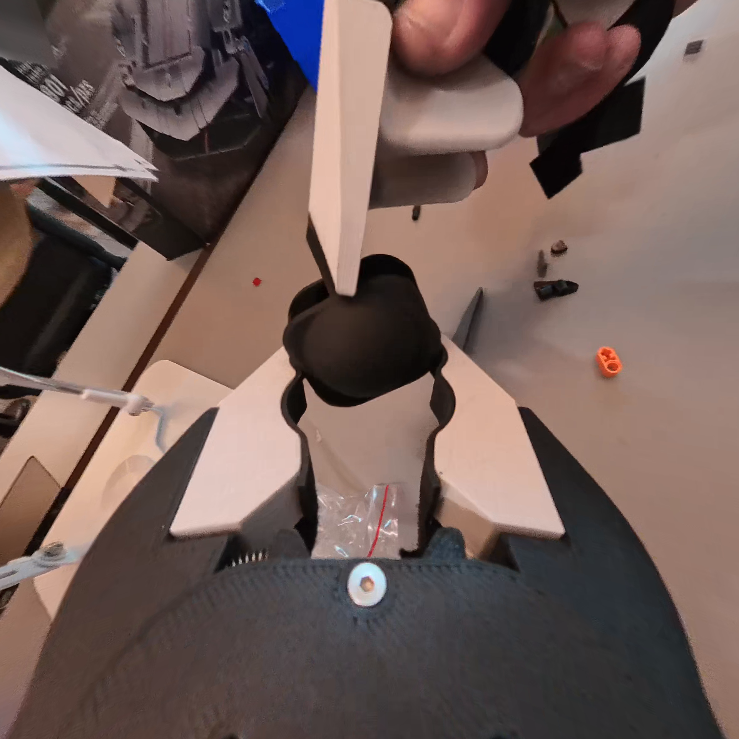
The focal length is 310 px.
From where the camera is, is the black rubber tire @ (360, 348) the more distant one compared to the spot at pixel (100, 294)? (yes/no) No
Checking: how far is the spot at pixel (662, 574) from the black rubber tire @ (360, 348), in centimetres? Between the spot at pixel (662, 574) and the black rubber tire @ (360, 348), the distance is 16.8 cm.
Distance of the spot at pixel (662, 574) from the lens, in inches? The estimated depth of the spot at pixel (662, 574) from the camera is 5.3 in.
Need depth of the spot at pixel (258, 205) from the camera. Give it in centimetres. From where the picture was taken, the spot at pixel (258, 205) is about 36.2 cm away.
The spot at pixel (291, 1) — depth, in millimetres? The spot at pixel (291, 1) has a depth from the camera of 293 mm.
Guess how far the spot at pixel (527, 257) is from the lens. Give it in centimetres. From the viewpoint of this photo, the spot at pixel (527, 257) is 21.2 cm away.
